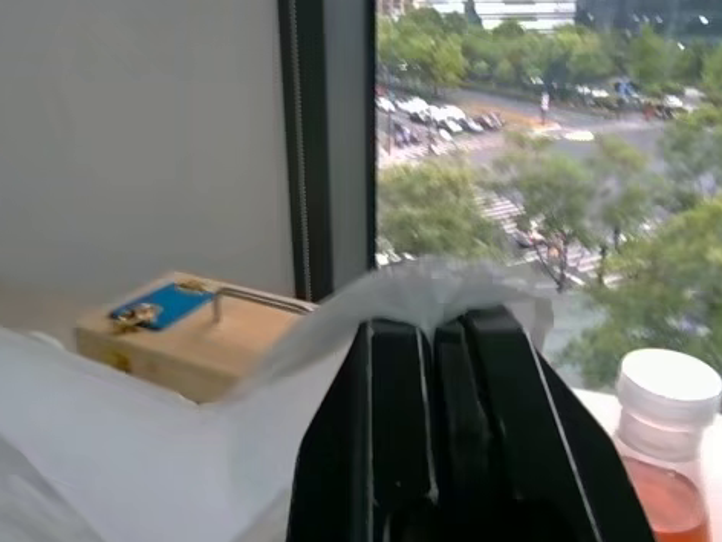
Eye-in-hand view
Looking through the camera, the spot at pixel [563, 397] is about 0.071 m away.
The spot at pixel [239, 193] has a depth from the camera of 0.804 m.
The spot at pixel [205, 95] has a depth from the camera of 0.775 m.
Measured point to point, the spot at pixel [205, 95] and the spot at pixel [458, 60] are 0.352 m apart.
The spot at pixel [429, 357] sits 0.082 m from the camera.
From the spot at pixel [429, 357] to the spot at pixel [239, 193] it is 0.751 m.
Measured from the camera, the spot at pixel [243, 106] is 0.770 m away.
